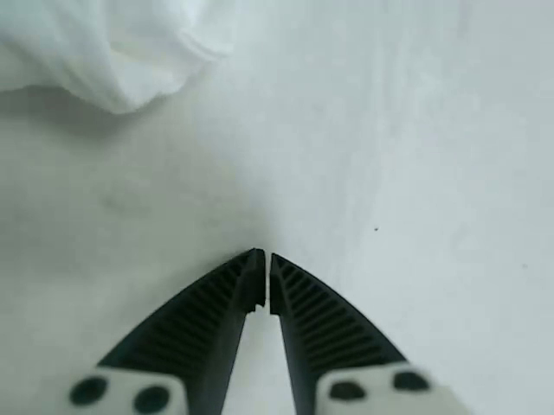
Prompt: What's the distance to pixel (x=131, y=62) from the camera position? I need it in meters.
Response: 0.109 m

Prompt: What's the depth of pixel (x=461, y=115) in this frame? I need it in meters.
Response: 0.124 m

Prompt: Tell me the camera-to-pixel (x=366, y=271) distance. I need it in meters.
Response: 0.133 m

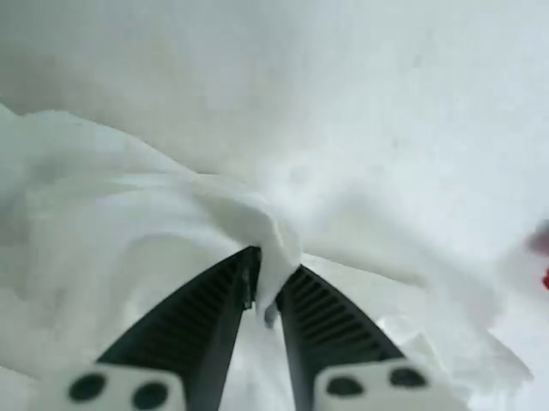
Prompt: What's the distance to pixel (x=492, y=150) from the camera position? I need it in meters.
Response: 0.127 m

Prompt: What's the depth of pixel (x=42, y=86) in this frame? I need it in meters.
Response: 0.129 m

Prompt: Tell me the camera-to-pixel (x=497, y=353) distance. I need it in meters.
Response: 0.175 m

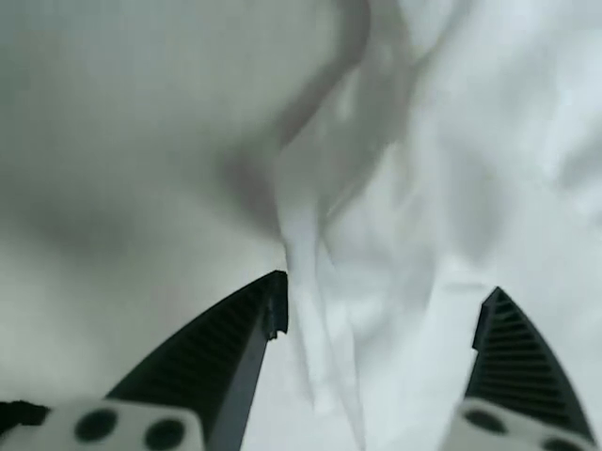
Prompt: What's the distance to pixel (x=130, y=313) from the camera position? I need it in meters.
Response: 0.145 m

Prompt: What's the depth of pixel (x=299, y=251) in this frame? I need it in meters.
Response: 0.131 m

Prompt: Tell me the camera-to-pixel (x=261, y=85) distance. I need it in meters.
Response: 0.114 m

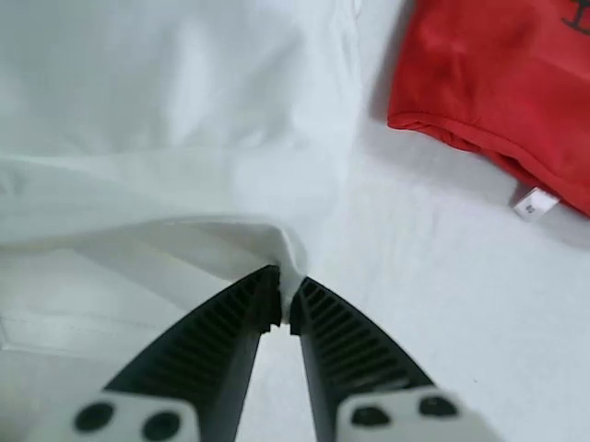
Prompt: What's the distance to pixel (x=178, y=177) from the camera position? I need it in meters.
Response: 0.184 m

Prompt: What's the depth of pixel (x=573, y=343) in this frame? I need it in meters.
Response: 0.226 m

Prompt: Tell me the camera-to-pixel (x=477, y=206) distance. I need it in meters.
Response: 0.216 m

